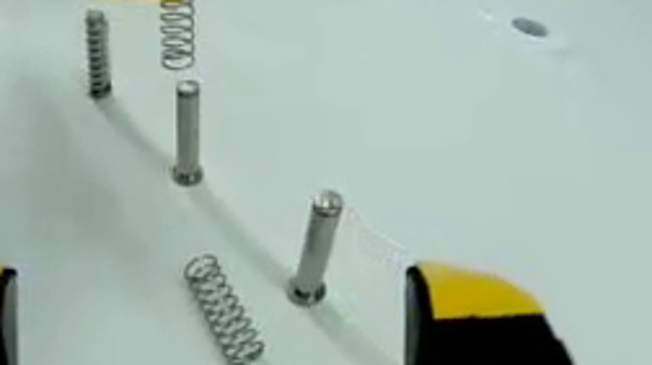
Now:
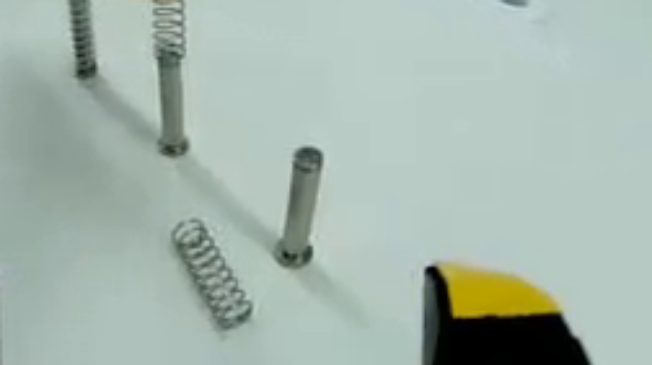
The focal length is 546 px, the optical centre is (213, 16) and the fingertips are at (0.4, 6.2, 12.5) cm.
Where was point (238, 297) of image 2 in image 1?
[250, 336]
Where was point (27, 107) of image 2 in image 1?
[37, 124]
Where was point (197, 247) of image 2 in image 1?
[210, 283]
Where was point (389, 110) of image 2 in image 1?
[406, 141]
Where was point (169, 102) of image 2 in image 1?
[185, 131]
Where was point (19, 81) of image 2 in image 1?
[31, 97]
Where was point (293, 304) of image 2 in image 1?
[305, 343]
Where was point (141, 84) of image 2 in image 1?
[156, 109]
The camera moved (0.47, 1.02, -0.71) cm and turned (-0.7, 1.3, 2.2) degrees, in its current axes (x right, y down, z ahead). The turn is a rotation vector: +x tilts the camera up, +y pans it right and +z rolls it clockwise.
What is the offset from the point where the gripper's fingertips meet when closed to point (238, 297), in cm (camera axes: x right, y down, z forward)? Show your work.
In image 1: (250, 336)
Lens distortion: too large to triangulate
Depth: about 19.2 cm
Right of the camera: about 1.0 cm
Down from the camera: about 10.9 cm
Offset = (right, down, depth) - fingertips = (1.0, 10.9, 19.2) - (0.4, 6.2, 12.5) = (0.6, 4.7, 6.7) cm
Between the fingers? no
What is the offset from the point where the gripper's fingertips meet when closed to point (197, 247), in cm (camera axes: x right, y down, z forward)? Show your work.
In image 1: (210, 283)
Lens distortion: too large to triangulate
Depth: about 21.7 cm
Right of the camera: about -0.6 cm
Down from the camera: about 9.8 cm
Offset = (right, down, depth) - fingertips = (-0.6, 9.8, 21.7) - (0.4, 6.2, 12.5) = (-1.0, 3.6, 9.2) cm
Between the fingers? no
